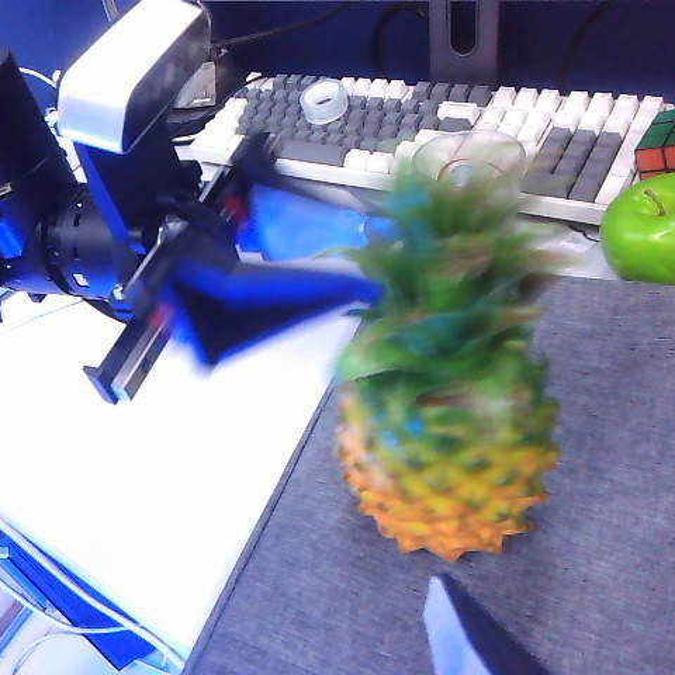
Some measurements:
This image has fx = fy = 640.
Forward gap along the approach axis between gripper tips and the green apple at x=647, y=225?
34.6 cm
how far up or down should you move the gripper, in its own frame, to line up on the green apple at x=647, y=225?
down by 7.9 cm
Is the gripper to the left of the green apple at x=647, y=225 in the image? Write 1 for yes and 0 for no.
1
